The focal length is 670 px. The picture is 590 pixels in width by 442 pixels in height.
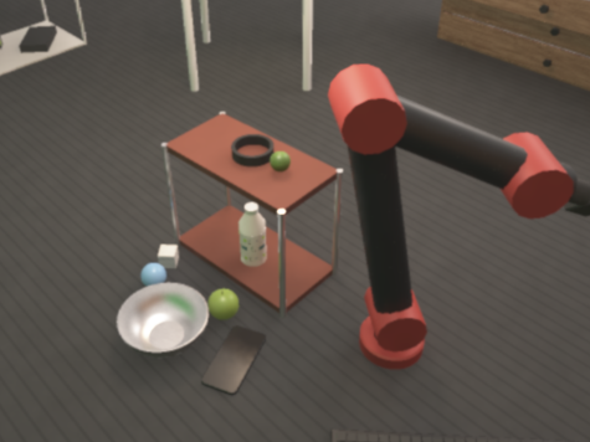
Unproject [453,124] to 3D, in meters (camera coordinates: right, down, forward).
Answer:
(0.245, -0.149, 1.046)

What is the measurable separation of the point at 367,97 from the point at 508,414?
691mm

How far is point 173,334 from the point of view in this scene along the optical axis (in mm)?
1424

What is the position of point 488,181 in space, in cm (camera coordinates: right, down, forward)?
(30.9, -6.3, 109.4)

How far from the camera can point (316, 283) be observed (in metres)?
1.53

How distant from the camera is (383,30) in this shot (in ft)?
8.52

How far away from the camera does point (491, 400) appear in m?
1.32

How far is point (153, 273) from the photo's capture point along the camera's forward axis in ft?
4.91

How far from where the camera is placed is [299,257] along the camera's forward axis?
158.9 cm

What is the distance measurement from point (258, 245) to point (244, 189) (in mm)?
225

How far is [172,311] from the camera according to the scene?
1464 mm

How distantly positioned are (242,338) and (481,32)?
153.8 centimetres

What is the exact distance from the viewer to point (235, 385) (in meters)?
1.32

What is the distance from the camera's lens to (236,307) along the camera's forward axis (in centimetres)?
144.2

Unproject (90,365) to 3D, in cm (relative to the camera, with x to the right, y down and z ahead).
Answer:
(-41.9, 29.5, 136.5)
